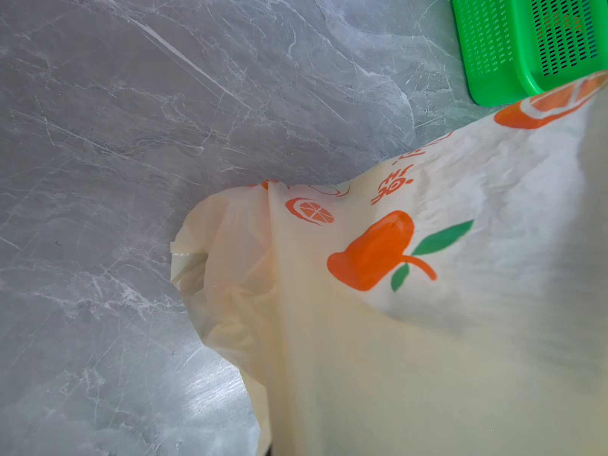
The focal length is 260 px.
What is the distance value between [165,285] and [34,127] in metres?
0.168

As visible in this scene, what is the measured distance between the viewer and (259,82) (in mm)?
297

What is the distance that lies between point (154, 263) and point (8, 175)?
5.13 inches

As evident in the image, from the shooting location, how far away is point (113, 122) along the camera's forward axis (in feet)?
0.812

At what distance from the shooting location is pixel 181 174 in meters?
0.267

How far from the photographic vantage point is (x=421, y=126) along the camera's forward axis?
381 mm

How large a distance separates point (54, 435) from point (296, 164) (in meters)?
0.325

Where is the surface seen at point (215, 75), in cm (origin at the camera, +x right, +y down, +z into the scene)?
(-9.6, -15.6, 28.0)

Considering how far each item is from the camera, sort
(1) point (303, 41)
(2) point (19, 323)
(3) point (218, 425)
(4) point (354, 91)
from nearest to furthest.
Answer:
1. (2) point (19, 323)
2. (3) point (218, 425)
3. (1) point (303, 41)
4. (4) point (354, 91)

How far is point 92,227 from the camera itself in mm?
240

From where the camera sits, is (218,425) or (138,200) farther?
(218,425)

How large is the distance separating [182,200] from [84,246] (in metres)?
0.090

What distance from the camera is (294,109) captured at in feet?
1.019

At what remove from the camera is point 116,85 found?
0.249m

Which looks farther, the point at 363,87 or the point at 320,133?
the point at 363,87

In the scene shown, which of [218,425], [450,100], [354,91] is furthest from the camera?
[450,100]

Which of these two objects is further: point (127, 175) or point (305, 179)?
point (305, 179)

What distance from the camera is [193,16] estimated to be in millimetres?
274

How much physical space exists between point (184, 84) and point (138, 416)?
310mm

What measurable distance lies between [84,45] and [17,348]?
10.08 inches

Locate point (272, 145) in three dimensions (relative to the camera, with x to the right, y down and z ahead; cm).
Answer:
(-3.7, -9.1, 30.0)

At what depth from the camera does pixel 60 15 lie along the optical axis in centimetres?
23.5

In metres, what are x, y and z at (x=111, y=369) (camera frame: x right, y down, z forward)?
(-0.177, 0.122, 0.243)
